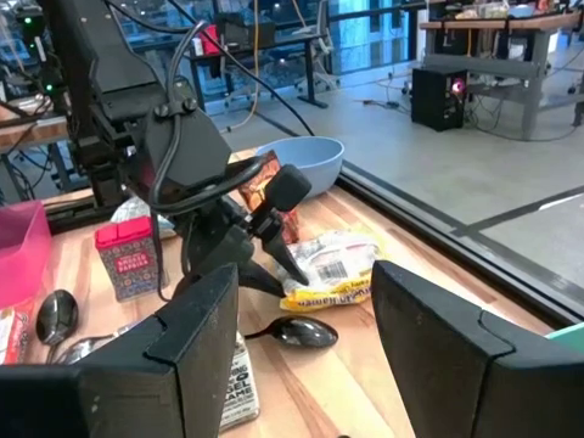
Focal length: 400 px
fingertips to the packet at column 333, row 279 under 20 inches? Yep
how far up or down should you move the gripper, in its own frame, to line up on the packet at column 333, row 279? Down: 6.1 inches
